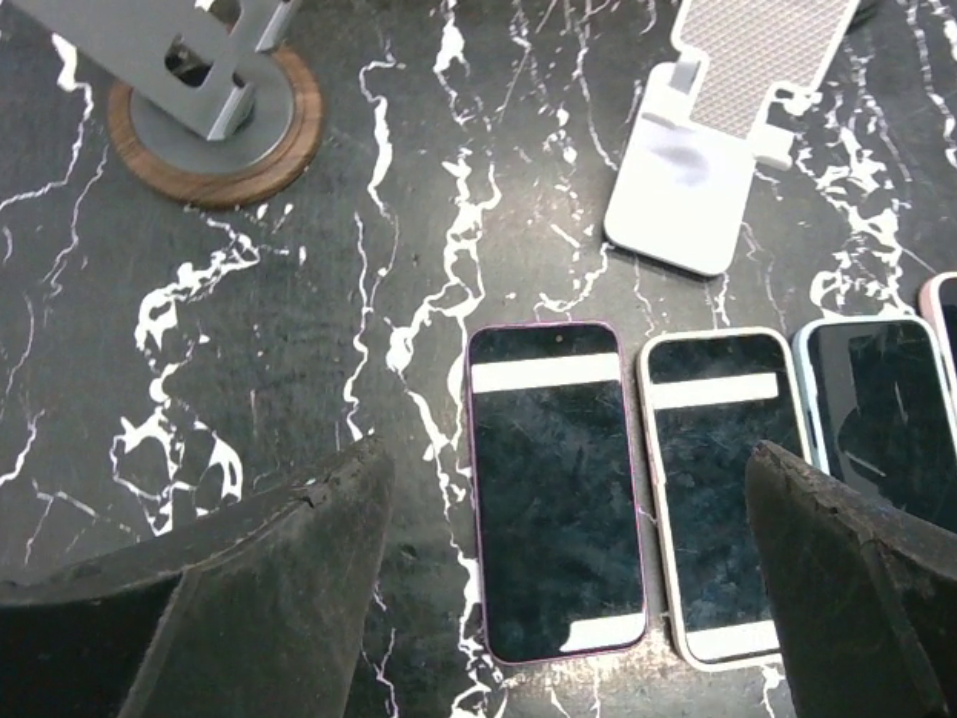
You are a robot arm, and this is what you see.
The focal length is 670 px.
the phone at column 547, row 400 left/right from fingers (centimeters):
1 to the left
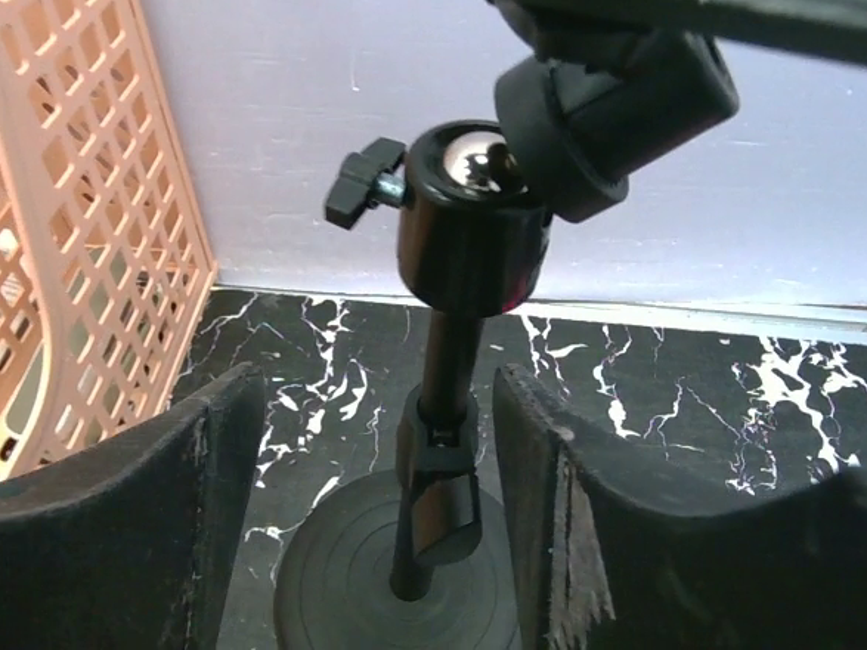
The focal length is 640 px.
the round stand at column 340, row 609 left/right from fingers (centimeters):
2 to the left
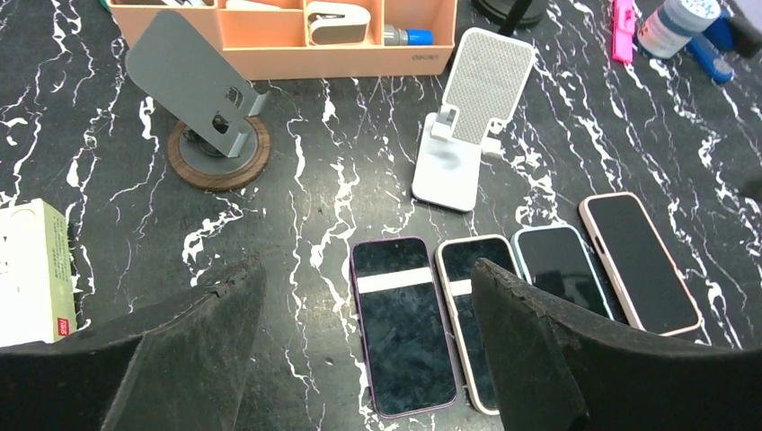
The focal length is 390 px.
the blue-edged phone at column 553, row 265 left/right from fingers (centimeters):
18 to the right
